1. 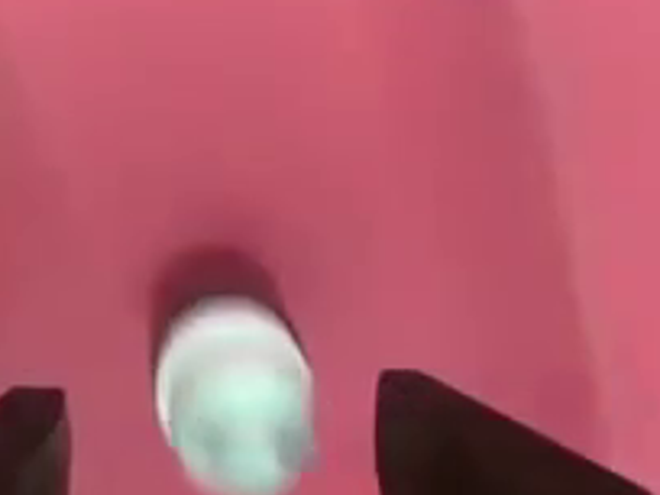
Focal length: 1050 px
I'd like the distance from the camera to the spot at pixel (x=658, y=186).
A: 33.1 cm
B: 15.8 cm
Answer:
B: 15.8 cm
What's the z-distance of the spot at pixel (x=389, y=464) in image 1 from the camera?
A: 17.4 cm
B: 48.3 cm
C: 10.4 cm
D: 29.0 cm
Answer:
C: 10.4 cm
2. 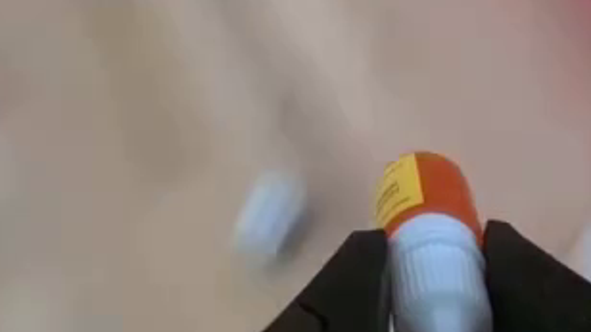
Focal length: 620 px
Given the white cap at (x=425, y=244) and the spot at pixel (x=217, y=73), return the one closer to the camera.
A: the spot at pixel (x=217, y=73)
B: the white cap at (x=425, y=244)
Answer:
B: the white cap at (x=425, y=244)
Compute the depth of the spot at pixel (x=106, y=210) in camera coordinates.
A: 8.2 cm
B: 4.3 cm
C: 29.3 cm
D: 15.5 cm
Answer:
C: 29.3 cm
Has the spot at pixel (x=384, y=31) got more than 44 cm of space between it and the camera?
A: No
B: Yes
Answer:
A: No
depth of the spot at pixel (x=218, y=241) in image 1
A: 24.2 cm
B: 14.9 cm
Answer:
B: 14.9 cm
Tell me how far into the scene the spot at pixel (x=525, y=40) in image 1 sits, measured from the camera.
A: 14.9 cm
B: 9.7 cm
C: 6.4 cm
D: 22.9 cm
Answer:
A: 14.9 cm
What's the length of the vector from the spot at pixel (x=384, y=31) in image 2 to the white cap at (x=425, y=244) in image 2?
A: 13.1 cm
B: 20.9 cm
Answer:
B: 20.9 cm
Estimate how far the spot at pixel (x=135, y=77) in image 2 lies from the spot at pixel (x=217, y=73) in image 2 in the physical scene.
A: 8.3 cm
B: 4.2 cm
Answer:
B: 4.2 cm
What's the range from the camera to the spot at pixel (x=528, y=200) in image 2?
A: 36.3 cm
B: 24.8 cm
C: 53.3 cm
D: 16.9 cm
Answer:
B: 24.8 cm
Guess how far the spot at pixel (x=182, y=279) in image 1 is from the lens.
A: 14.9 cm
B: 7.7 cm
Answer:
A: 14.9 cm
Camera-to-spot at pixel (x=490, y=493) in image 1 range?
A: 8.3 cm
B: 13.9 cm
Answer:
A: 8.3 cm
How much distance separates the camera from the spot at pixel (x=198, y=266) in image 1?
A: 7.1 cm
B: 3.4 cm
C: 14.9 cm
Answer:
C: 14.9 cm
